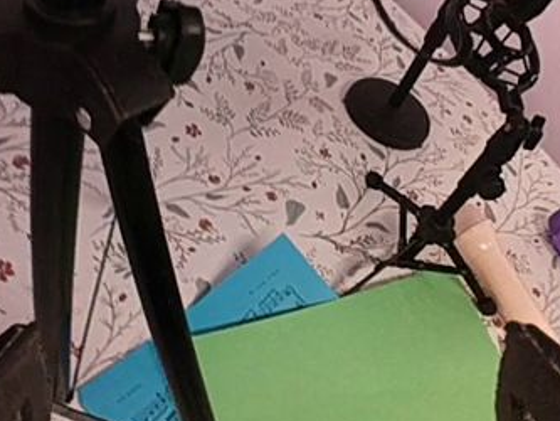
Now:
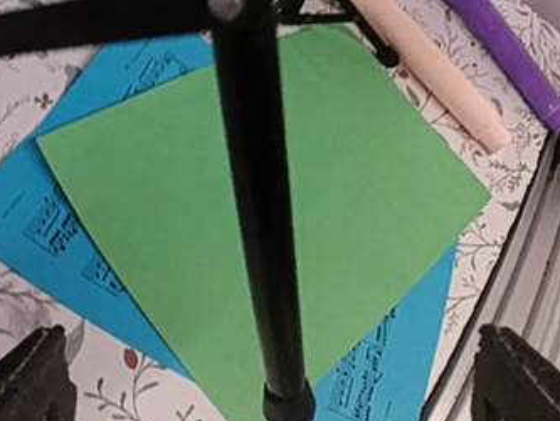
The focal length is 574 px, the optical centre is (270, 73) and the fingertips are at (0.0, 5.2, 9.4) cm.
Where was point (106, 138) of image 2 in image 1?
[220, 353]
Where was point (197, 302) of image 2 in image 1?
out of view
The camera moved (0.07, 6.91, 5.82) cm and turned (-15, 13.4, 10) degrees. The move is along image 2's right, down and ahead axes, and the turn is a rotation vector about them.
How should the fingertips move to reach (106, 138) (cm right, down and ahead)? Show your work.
Match in image 1: (220, 353)
Lens distortion: too large to triangulate
Depth ≈ 34.3 cm
Right of the camera ≈ -10.1 cm
Down from the camera ≈ 4.1 cm
Offset = (right, down, depth) - fingertips = (-10.1, 4.1, 34.3) - (0.0, 5.2, 9.4) = (-10.1, -1.1, 24.9) cm
If I closed now, would that point be between the fingertips? no
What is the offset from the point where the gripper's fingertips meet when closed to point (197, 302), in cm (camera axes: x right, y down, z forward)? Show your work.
Match in image 1: out of view, so can't triangulate
Depth ≈ 30.6 cm
Right of the camera ≈ -4.2 cm
Down from the camera ≈ 13.0 cm
Offset = (right, down, depth) - fingertips = (-4.2, 13.0, 30.6) - (0.0, 5.2, 9.4) = (-4.2, 7.8, 21.2) cm
If I closed now, would that point be between the fingertips? no
